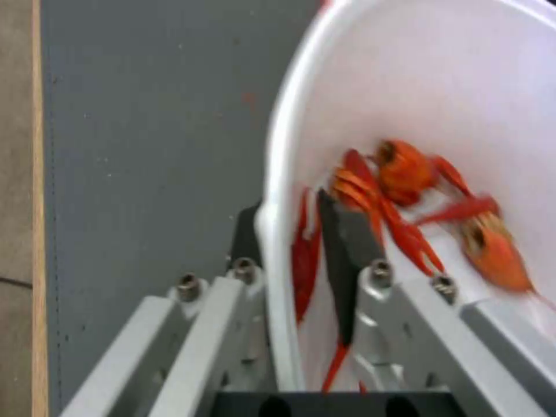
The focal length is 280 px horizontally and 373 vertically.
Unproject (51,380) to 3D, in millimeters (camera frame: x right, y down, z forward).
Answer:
(-92, 53, 113)

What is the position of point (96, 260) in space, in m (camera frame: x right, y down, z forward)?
(-0.087, 0.019, 0.133)

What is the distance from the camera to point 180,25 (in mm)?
206

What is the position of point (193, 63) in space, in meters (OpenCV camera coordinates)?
(-0.060, -0.076, 0.197)

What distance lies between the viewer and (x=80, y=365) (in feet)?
0.385

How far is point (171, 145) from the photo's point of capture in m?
0.168

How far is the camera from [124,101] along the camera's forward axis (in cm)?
16.7

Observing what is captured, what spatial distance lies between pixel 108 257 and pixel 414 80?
182mm

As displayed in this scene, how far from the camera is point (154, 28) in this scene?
19.6 cm

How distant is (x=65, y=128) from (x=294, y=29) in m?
0.188

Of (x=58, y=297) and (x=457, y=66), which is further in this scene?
(x=457, y=66)

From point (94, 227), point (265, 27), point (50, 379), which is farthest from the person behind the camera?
point (265, 27)

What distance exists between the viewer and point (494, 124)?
171 millimetres

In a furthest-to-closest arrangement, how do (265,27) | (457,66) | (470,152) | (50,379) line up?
(265,27) → (470,152) → (457,66) → (50,379)

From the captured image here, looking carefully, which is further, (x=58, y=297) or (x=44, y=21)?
(x=44, y=21)

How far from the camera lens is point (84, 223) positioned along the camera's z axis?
0.136m

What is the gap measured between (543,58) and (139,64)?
0.775 feet

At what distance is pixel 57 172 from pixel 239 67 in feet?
0.418

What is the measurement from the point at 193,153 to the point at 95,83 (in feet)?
0.207

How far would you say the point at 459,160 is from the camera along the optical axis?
187mm

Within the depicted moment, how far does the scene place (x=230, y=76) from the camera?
0.675ft

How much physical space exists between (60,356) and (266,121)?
5.92 inches
